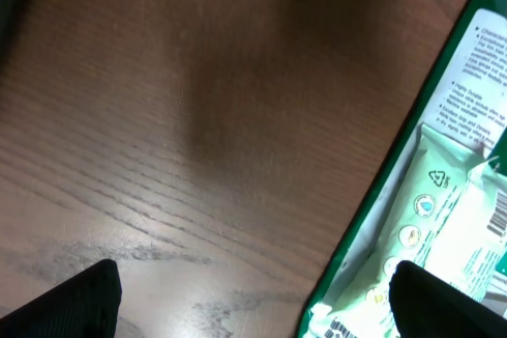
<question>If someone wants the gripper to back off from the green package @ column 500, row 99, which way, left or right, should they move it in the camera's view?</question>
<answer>left</answer>
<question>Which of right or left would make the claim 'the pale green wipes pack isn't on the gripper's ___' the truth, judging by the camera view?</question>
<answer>left</answer>
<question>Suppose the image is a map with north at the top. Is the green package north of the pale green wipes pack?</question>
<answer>yes</answer>
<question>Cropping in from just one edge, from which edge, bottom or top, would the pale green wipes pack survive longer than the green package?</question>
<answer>top</answer>
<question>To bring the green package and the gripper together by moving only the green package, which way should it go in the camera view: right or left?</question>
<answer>left</answer>
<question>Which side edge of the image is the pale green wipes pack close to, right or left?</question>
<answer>right</answer>
